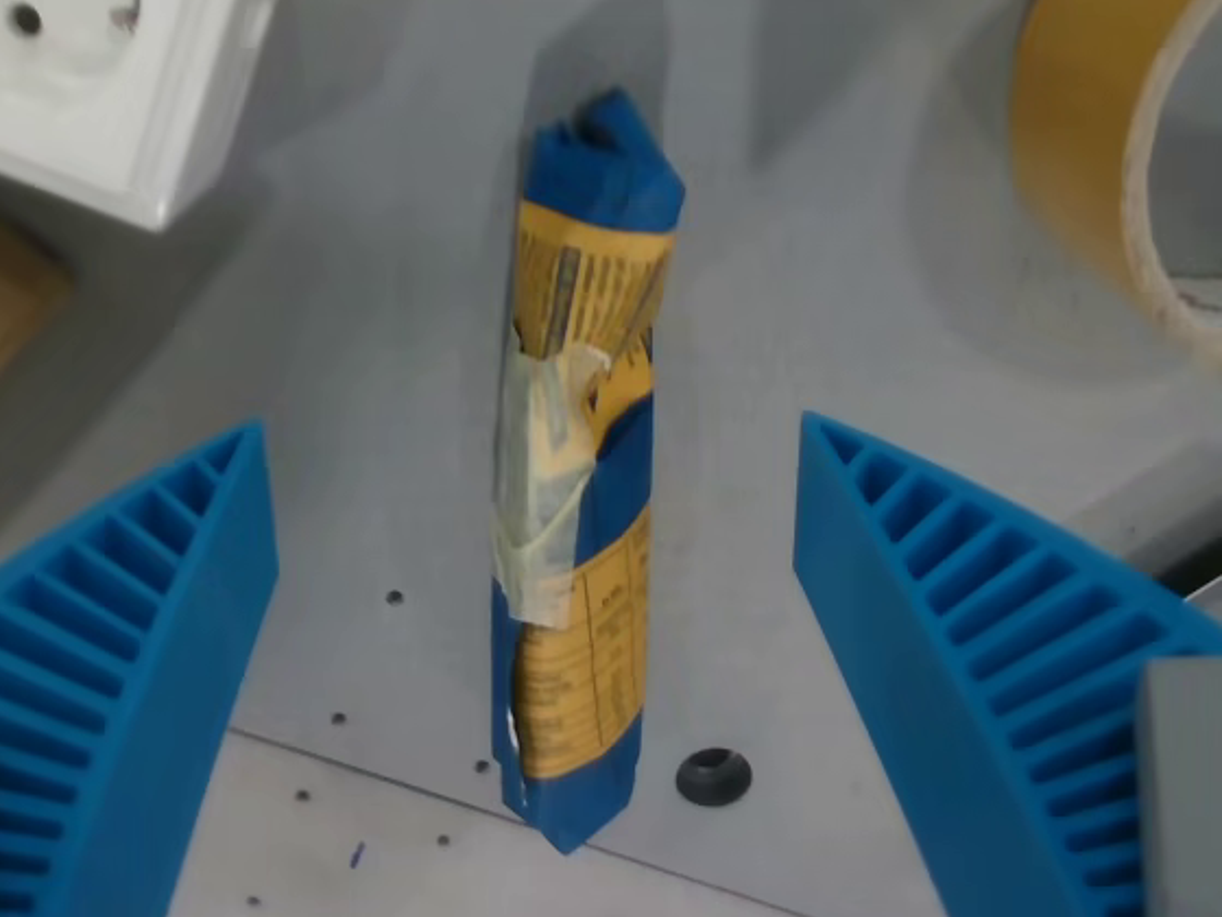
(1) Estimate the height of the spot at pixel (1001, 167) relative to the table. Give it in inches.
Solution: It's 0.0 in up.
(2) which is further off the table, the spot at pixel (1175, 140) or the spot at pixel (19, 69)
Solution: The spot at pixel (19, 69) is higher.
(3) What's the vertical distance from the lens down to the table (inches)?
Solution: It's 9.7 in up.
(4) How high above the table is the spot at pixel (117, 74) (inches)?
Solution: It's 1.8 in up.
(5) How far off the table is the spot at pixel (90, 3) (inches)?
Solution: It's 1.3 in up.
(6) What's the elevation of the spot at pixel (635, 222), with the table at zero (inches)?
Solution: It's 1.4 in up.
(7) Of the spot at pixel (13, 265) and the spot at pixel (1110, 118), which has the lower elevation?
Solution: It's the spot at pixel (13, 265).
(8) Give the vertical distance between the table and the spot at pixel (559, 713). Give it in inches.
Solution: Its height is 1.4 in.
